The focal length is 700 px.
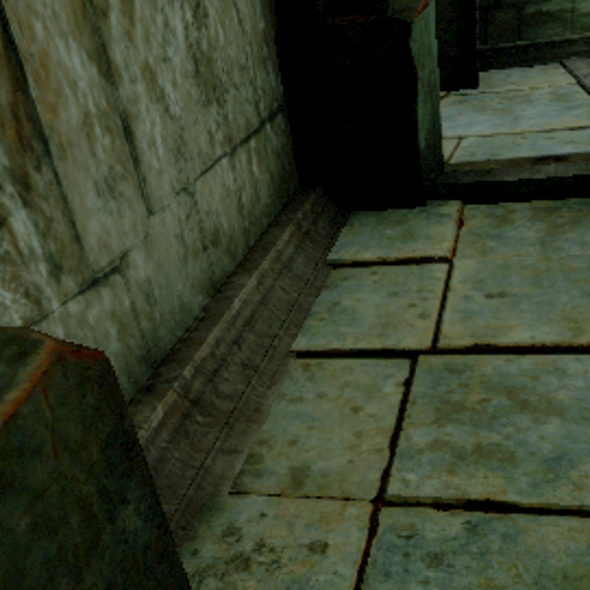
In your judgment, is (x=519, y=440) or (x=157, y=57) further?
(x=157, y=57)

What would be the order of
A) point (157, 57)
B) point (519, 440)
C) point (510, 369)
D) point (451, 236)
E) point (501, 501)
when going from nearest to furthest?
point (501, 501) → point (519, 440) → point (510, 369) → point (157, 57) → point (451, 236)

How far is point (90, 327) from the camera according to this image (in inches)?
81.0

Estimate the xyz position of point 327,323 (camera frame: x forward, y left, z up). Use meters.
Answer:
(2.92, -0.14, -0.14)

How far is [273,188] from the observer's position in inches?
143

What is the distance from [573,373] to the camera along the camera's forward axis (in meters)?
2.30

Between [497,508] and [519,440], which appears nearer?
[497,508]

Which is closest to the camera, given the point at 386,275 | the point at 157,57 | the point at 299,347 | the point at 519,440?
the point at 519,440

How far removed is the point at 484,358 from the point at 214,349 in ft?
3.20

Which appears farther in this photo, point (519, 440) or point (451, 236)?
point (451, 236)

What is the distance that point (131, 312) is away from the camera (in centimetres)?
228

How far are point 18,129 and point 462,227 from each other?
241cm

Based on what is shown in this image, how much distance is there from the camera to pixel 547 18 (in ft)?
24.5

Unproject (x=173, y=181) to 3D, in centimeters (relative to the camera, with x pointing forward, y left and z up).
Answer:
(260, 43, 38)

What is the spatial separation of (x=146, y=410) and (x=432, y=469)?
0.90 meters

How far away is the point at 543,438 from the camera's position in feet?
6.64

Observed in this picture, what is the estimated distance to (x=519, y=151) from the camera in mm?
4914

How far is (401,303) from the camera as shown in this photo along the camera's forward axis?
2.97 meters

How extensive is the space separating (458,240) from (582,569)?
2.14m

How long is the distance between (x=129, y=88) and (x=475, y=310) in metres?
1.49

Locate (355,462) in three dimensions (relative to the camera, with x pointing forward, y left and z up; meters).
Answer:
(2.10, -0.19, -0.53)

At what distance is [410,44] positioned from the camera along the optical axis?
3581mm

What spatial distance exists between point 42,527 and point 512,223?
3239mm
